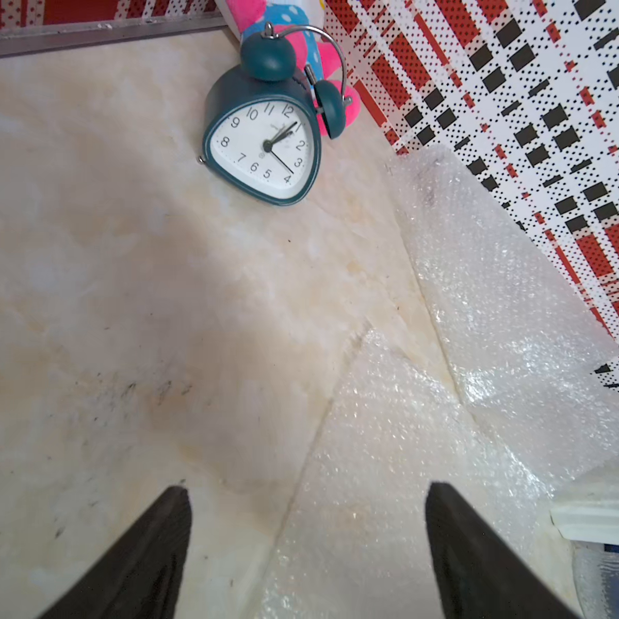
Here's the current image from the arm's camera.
<question>If we only count the gripper's forward direction, how far is the alarm clock at (269, 101) from the fingertips, in inches?</question>
<answer>7.5 inches</answer>
<question>Move the jaws to point at the alarm clock at (269, 101): how far each way, in inches?</question>
<answer>left 0.9 inches, up 3.8 inches</answer>
